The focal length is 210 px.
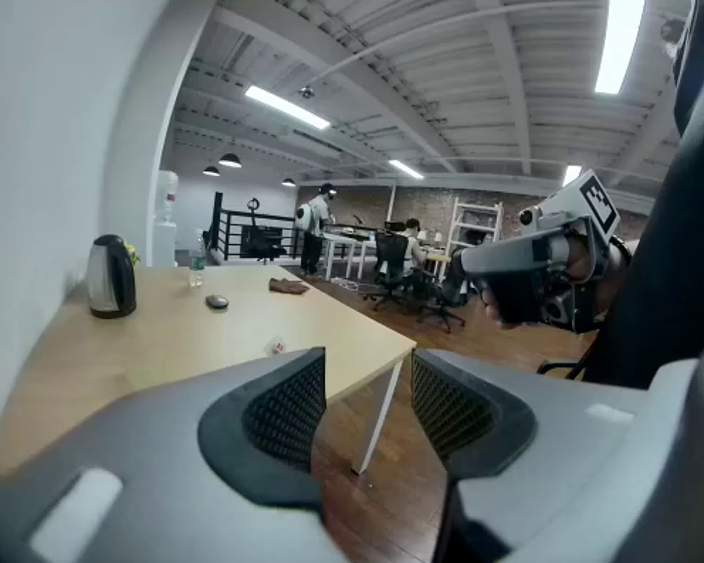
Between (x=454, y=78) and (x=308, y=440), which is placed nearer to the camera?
(x=308, y=440)

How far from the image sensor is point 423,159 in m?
3.998

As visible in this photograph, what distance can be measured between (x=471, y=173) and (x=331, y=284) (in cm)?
391.4

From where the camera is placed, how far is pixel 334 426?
1.143m

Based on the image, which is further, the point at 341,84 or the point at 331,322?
the point at 341,84

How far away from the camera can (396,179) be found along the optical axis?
5200mm

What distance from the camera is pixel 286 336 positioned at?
61.4cm

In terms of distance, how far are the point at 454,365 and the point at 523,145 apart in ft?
12.818

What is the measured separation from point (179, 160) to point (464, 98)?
6.603 metres

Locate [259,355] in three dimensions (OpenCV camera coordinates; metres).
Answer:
(-0.230, 0.187, 0.510)

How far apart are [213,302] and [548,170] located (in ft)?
17.967

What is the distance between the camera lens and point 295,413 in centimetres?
7.9

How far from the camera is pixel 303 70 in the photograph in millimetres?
1921

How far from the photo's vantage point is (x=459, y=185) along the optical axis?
4372 mm

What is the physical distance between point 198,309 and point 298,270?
3.359 meters

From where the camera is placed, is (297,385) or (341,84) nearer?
(297,385)

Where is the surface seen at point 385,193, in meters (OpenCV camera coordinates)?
(0.888, -2.352, 5.357)

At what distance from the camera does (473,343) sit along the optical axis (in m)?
2.248

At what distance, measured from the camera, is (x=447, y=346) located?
84.51 inches

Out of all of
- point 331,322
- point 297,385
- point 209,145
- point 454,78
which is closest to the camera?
point 297,385

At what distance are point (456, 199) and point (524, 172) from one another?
5.349ft

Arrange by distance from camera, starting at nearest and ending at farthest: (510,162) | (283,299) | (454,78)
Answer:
(283,299)
(454,78)
(510,162)

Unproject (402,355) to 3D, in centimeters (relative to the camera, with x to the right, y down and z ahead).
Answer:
(14.7, 22.3, 62.2)
